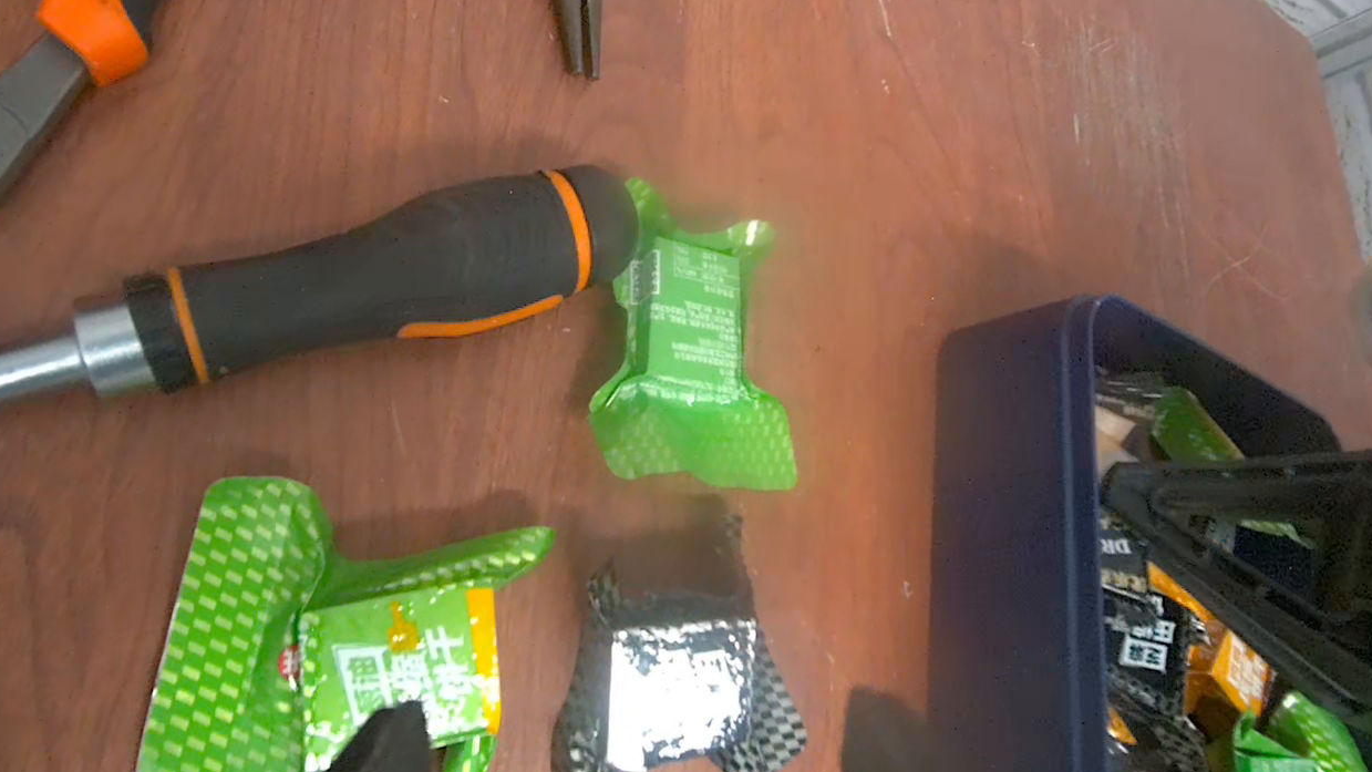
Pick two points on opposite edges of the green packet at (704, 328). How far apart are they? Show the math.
Physical span ≈ 7.1 cm
Edges: (690, 473), (714, 232)
Apparent span = √((714 − 690)² + (473 − 232)²) = 242 px
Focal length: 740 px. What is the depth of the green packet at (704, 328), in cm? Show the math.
Depth = focal length × physical span / apparent span = 740 × 7.1 / 242 = 21.7 cm
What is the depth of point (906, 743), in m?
0.08
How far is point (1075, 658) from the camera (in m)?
0.22
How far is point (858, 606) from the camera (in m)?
0.25
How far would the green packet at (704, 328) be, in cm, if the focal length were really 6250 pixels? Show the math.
Depth = focal length × physical span / apparent span = 6250 × 7.1 / 242 = 183.4 cm
